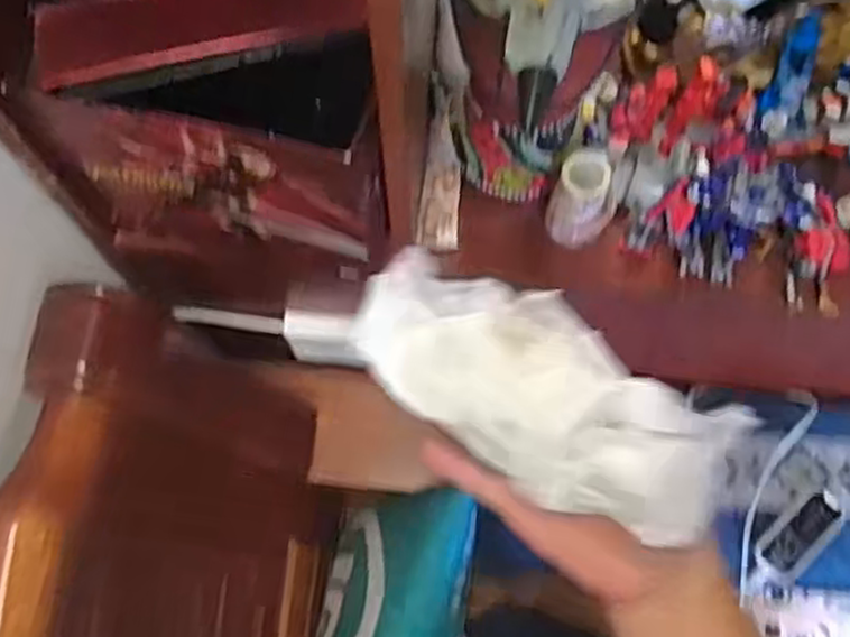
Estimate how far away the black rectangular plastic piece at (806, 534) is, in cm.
98.4
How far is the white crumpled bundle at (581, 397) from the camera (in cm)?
39.4
